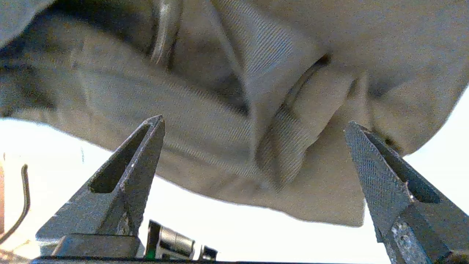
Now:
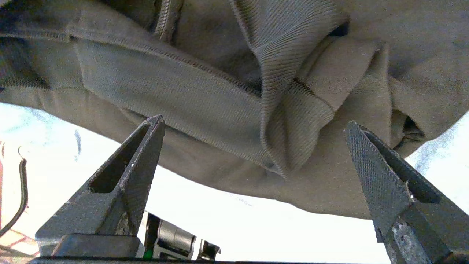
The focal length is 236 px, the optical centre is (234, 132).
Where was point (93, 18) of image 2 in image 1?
[95, 45]
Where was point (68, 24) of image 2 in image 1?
[72, 51]
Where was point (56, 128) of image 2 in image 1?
[60, 141]
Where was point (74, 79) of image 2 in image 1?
[78, 99]
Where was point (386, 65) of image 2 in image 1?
[364, 91]
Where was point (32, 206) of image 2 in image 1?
[34, 210]
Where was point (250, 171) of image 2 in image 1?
[243, 184]
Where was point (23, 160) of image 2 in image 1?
[25, 165]
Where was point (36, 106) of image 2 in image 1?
[41, 121]
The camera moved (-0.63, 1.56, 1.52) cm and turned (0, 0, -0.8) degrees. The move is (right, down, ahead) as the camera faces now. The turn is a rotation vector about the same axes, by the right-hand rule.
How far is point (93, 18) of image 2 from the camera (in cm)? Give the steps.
In image 1: (95, 45)
Lens distortion: small
With the camera's turn undone = (95, 45) rotated by (0, 0, 0.8) degrees = (96, 43)
Disparity in y = 43 - 18 = 25 px
Pixels from centre = 43 - 132 = -89 px
Depth = (focal length * move down - pixels from centre * move ahead) / disparity = (236 * 1.56 - (-89) * 1.52) / 25 = (368.16 - (-135.28)) / 25 = 503.44 / 25 = 20.1 cm
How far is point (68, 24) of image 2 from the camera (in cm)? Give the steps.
In image 1: (72, 51)
Lens distortion: small
With the camera's turn undone = (72, 51) rotated by (0, 0, 0.8) degrees = (73, 49)
Disparity in y = 49 - 24 = 25 px
Pixels from centre = 49 - 132 = -83 px
Depth = (focal length * move down - pixels from centre * move ahead) / disparity = (236 * 1.56 - (-83) * 1.52) / 25 = (368.16 - (-126.16)) / 25 = 494.32 / 25 = 19.8 cm
